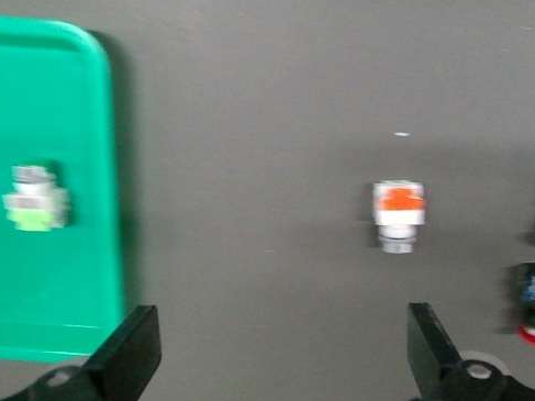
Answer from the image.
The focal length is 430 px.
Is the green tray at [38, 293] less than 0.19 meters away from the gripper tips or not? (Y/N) N.
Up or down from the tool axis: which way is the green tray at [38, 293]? Down.
